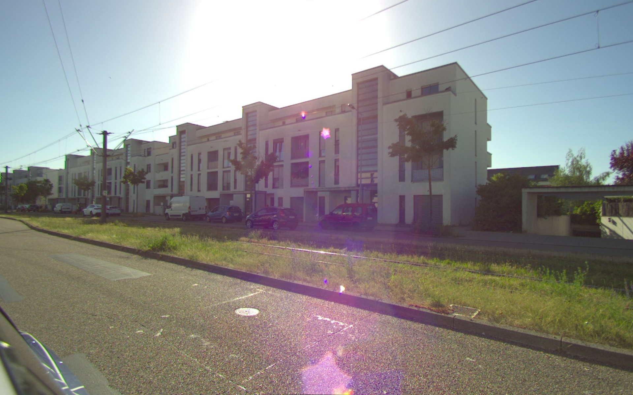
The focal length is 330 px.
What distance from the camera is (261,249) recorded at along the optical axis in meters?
11.1

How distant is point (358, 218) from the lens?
20.1 m

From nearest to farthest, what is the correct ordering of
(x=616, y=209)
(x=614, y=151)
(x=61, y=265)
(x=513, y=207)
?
1. (x=61, y=265)
2. (x=513, y=207)
3. (x=616, y=209)
4. (x=614, y=151)

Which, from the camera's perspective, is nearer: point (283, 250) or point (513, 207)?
point (283, 250)

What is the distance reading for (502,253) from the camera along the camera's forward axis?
34.7ft

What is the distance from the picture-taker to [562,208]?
30034mm

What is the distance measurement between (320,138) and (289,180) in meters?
5.56

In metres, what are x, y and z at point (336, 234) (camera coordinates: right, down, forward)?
(1.31, 2.01, 17.66)

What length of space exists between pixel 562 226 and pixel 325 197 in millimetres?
20925

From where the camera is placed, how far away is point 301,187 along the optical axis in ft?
109

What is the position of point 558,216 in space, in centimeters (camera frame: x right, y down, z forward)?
(2048, 160, 2732)

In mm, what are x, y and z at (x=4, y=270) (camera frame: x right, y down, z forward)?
(-6810, 1595, 7288)

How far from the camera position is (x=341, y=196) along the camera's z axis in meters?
31.8

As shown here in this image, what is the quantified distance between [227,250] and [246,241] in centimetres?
384

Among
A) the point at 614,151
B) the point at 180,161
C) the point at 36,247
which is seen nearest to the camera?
the point at 36,247

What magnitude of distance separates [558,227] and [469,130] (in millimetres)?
10417

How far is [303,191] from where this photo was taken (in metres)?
33.1

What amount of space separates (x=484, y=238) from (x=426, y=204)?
8.87 metres

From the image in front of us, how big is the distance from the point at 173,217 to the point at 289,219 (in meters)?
19.7

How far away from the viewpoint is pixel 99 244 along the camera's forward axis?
11485mm

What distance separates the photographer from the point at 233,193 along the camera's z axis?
35.2m

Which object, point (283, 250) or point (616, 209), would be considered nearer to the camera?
point (283, 250)

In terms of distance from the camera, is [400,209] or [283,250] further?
[400,209]
